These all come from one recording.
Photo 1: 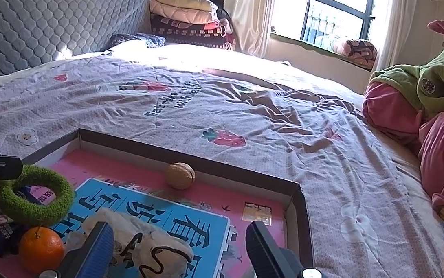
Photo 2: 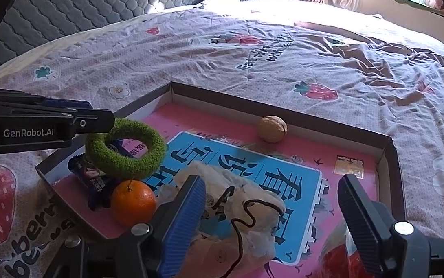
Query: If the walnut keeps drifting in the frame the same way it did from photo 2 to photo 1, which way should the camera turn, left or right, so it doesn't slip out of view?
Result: Left.
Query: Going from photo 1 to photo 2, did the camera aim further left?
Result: Yes.
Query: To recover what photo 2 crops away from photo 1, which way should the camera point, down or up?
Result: Up.
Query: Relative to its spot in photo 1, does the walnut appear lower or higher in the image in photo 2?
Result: Higher.
